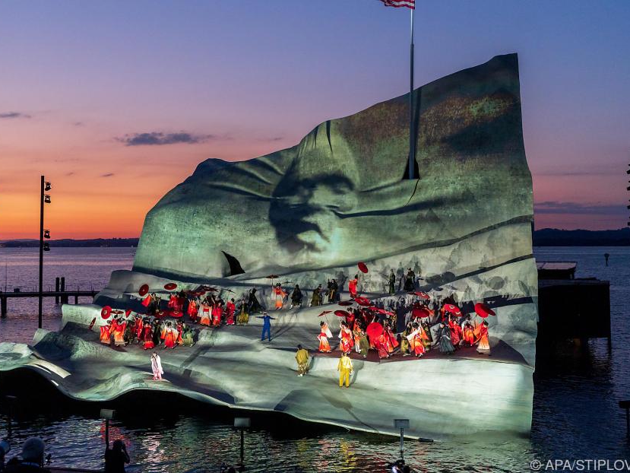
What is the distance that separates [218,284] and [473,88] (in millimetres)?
13559

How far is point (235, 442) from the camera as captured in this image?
22.8 metres

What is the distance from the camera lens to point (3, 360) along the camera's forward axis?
28164mm

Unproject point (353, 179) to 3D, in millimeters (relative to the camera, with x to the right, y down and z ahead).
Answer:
(1718, -2512, 33985)

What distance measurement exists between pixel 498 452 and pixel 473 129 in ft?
48.0

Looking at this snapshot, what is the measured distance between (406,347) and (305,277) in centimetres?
784

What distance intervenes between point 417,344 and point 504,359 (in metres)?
3.09

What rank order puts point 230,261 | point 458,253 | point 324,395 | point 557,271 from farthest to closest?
1. point 557,271
2. point 230,261
3. point 458,253
4. point 324,395

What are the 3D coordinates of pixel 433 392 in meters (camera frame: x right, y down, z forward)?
(3.58, 4.71, 23.14)

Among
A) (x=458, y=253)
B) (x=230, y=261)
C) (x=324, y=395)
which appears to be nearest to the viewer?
(x=324, y=395)

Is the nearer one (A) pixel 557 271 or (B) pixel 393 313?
(B) pixel 393 313

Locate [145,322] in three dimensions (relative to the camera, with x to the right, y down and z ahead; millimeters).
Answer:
(-6618, 3338, 29848)

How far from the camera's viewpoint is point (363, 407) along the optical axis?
2339 cm

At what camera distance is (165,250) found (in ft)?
117

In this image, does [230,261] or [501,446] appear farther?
[230,261]

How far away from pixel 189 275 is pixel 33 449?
26043mm

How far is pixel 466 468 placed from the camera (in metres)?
19.7

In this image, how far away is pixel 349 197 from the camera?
109ft

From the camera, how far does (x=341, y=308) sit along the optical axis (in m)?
29.3

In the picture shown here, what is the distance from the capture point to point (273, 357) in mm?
26519

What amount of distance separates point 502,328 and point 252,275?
11.7m

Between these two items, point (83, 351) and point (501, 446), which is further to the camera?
point (83, 351)

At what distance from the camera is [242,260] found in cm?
3416
